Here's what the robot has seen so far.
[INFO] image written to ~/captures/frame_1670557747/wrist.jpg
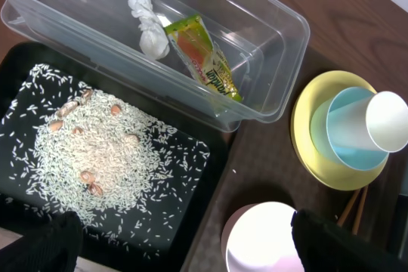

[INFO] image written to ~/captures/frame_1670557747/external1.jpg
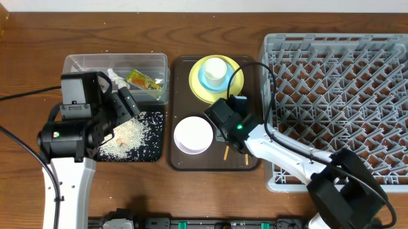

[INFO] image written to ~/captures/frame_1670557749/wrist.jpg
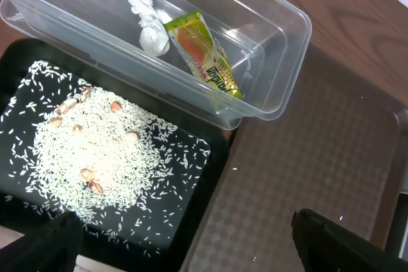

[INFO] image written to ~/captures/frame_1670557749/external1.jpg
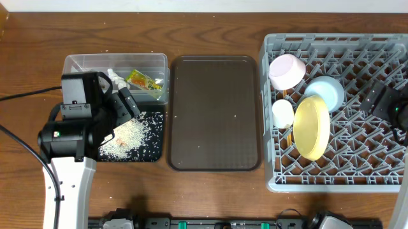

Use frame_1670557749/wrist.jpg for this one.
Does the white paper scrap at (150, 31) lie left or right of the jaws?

Should be left.

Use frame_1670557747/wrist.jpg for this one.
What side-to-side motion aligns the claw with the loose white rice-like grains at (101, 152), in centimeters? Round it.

Close to 10 cm left.

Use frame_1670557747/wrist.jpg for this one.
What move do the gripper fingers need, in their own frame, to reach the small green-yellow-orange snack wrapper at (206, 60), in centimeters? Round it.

About 3 cm right, 2 cm up and 27 cm forward.

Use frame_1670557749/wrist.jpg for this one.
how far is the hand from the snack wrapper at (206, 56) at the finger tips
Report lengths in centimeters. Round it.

I'd put it at 27 cm.

